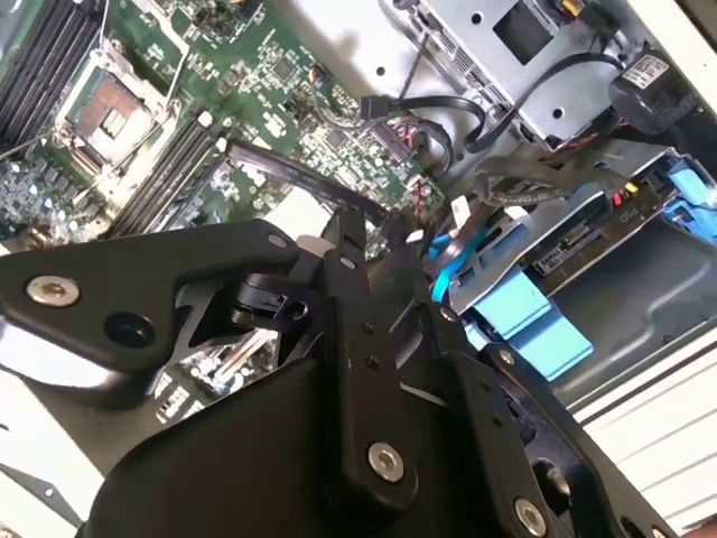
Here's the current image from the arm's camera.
Work out which of the point at <373, 509> and the point at <297, 89> is closer to the camera.
the point at <373, 509>
Could you estimate how far the point at <533, 379> is from the camera?
111 millimetres
Ranking the point at <235, 89> and the point at <271, 226> by distance from the camera, which comes out farther?
the point at <235, 89>
